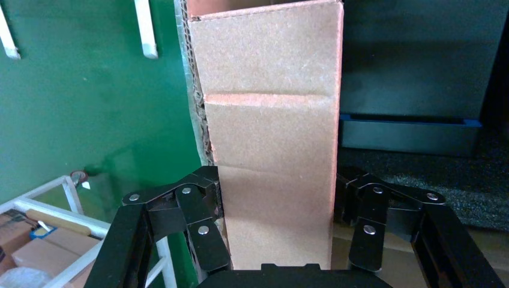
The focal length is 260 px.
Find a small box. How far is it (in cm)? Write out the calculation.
Pixel: (272, 150)
Opposite edges: (211, 141), (336, 133)
Apparent size = √((336 - 211)² + (141 - 133)²) = 125 px
True size ≈ 5.8 cm
Distance = focal length · true size / apparent size = 260 · 5.8 / 125 = 12.1 cm
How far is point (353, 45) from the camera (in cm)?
34.7
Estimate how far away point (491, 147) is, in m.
0.33
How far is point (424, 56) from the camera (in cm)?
32.1
